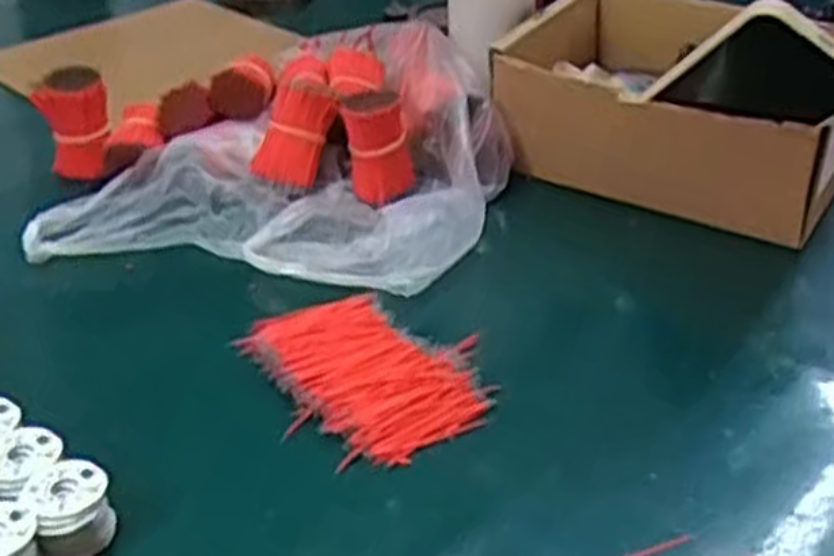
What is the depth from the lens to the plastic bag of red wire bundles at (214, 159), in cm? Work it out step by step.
Opposite edges: (42, 264), (430, 24)
Real size across the view ~ 29.3 cm
Size in pixels = sqrt((430 - 42)**2 + (264 - 24)**2) = 456 px
Focal length ~ 1040 px
Distance = focal length * real size / size in pixels = 1040 * 29.3 / 456 = 66.8 cm
